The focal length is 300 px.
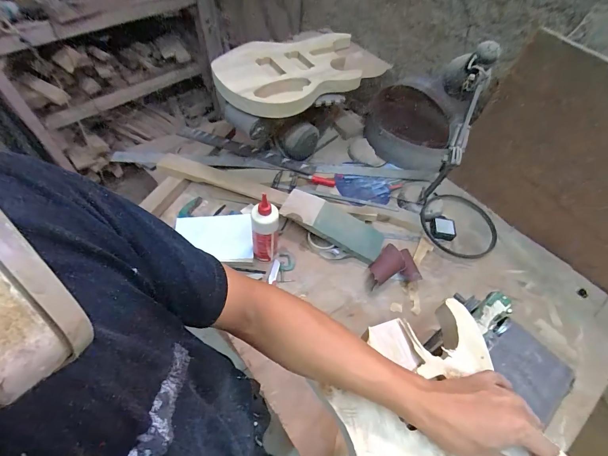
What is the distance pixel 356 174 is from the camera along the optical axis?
1.05m

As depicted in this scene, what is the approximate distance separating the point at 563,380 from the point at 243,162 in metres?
0.91

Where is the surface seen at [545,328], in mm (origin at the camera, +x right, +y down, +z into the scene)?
(608, 252, 767)

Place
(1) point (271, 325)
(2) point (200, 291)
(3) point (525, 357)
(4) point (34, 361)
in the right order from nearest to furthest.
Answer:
(4) point (34, 361), (2) point (200, 291), (1) point (271, 325), (3) point (525, 357)

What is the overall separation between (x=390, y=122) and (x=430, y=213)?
401mm

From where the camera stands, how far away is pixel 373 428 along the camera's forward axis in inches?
13.96

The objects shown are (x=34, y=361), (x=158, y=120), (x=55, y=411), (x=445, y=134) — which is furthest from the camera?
(x=158, y=120)

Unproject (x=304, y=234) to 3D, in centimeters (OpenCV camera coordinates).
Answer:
(0.2, 2.0, 89.3)

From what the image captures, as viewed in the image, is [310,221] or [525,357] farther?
[310,221]

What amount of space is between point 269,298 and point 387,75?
3.219ft

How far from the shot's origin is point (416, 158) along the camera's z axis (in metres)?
1.05

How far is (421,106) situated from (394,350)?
2.863 ft

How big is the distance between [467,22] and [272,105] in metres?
0.69

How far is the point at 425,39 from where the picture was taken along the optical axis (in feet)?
3.36

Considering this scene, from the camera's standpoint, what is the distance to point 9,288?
7.3 cm

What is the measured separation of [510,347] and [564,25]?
2.655 ft

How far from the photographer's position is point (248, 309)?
0.35m

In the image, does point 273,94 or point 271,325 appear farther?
point 273,94

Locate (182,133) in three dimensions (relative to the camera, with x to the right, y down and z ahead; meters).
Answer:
(-0.403, -0.315, 1.008)

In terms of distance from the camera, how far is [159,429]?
218 mm

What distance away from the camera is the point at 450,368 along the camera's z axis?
0.40 m

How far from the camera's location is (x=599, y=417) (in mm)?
919

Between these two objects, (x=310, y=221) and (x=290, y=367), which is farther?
(x=310, y=221)
